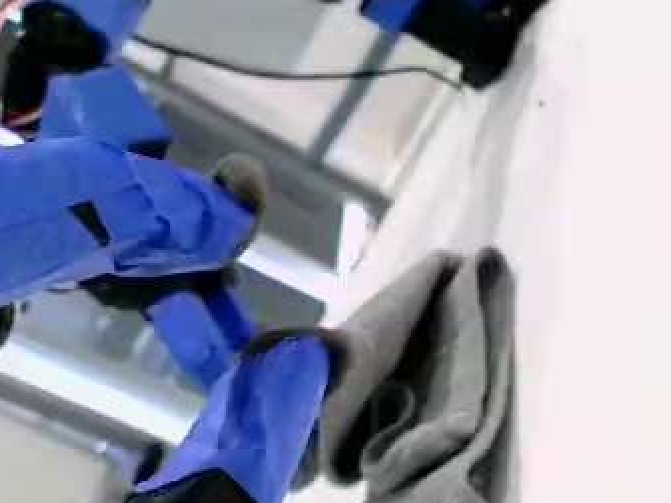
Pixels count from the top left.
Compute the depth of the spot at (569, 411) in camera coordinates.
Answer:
30.8 centimetres.
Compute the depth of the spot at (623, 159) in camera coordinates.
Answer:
36.1 centimetres.
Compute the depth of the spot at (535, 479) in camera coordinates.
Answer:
30.8 centimetres.
